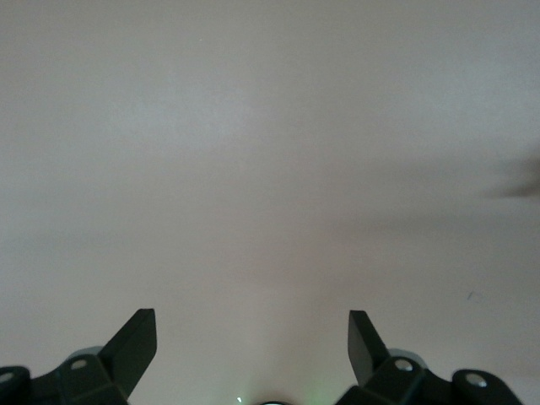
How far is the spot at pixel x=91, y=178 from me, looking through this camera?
Its depth is about 0.620 m.
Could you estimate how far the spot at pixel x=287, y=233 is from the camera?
I'd estimate 0.612 m.
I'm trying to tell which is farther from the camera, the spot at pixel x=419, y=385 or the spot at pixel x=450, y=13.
The spot at pixel x=450, y=13 is farther.
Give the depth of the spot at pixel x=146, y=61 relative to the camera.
Around 0.568 m.
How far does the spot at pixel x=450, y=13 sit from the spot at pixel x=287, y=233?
They're about 0.452 m apart.
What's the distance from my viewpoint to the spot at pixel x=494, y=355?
It's roughly 0.628 m from the lens.
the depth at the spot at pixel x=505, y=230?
About 0.580 m from the camera.
